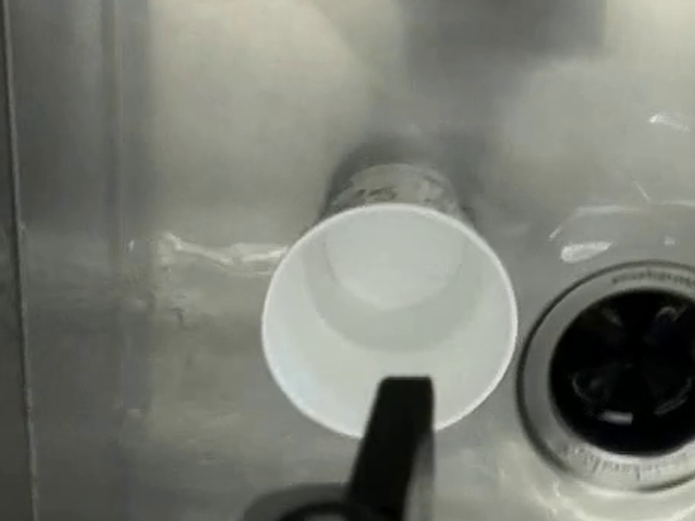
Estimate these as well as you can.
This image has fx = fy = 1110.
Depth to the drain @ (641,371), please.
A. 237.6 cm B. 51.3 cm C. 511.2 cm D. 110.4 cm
B
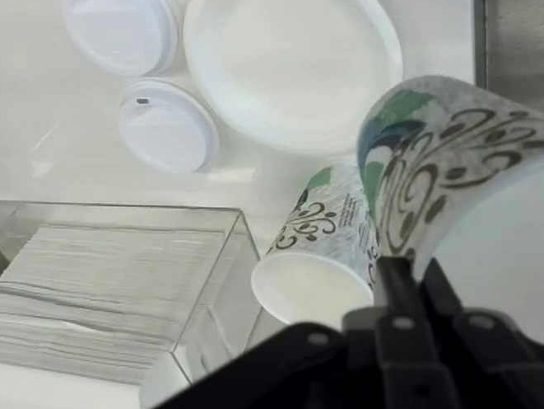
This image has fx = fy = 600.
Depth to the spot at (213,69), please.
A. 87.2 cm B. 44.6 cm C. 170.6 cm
B
